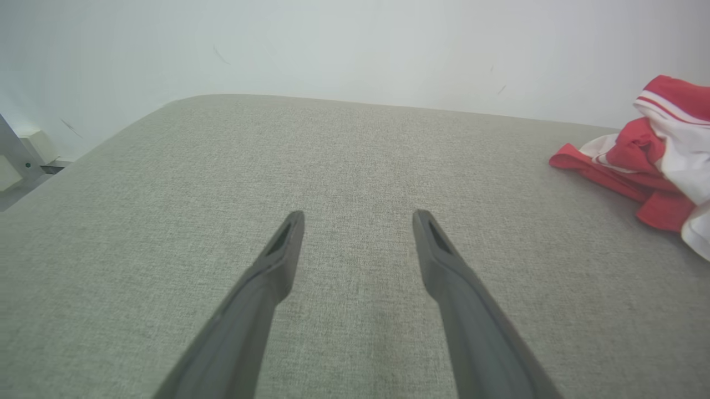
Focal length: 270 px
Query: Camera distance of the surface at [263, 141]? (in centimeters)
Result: 28.5 cm
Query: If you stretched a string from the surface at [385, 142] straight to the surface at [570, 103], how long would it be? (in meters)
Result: 0.534 m
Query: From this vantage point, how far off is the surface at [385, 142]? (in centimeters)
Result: 29.4 cm
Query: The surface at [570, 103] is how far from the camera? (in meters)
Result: 0.562 m
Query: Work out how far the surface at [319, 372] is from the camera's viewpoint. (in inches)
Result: 5.5 in
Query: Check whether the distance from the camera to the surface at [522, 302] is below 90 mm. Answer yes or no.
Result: no
